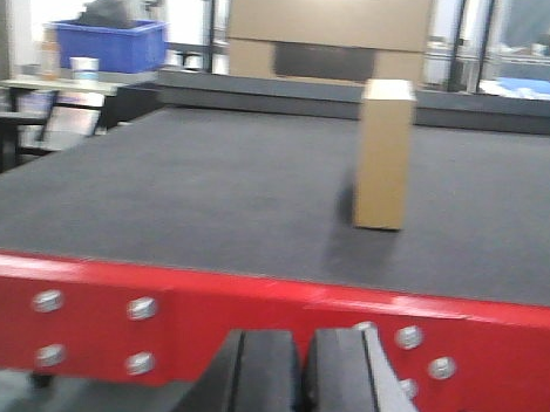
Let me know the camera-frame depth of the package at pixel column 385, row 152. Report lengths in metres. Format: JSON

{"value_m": 0.554}

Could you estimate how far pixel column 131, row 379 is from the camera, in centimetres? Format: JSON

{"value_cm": 48.3}

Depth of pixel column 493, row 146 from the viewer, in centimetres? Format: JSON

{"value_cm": 111.1}

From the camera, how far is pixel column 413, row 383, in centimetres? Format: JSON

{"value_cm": 44.2}

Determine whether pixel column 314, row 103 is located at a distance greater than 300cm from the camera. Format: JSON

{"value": false}

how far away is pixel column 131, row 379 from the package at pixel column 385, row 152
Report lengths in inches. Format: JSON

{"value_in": 12.0}

